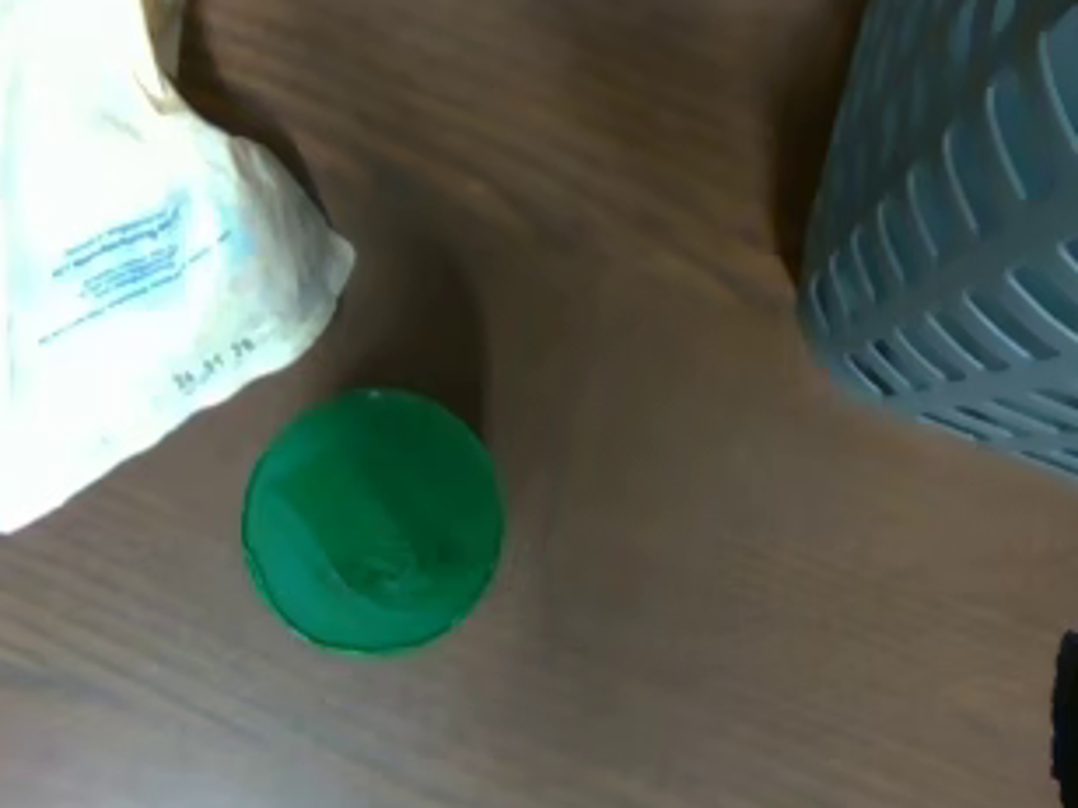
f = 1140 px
depth of the crinkled cream paper pouch at (x=131, y=264) - 335 millimeters
object width the green plastic lid - 63 millimeters
the green plastic lid depth from viewpoint - 282 millimeters
